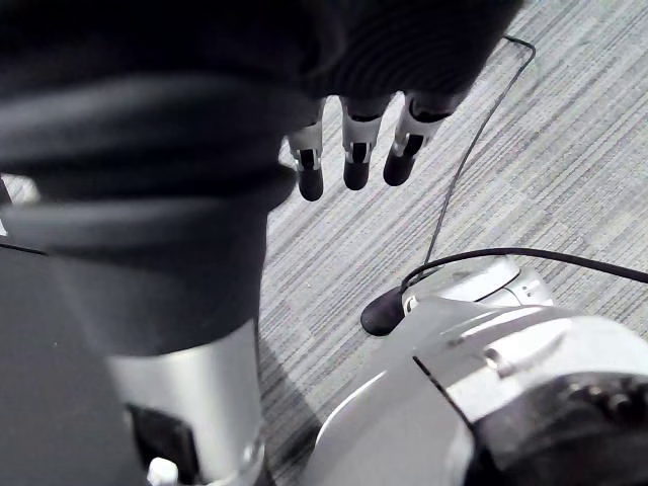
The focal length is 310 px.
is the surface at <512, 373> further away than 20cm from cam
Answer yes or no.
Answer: no
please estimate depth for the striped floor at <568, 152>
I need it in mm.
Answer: 555mm
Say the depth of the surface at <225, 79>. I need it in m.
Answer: 0.044m
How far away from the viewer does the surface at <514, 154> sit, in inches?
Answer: 23.0in
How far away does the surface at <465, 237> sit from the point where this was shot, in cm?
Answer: 58.8cm
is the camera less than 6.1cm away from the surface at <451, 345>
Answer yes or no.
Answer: no
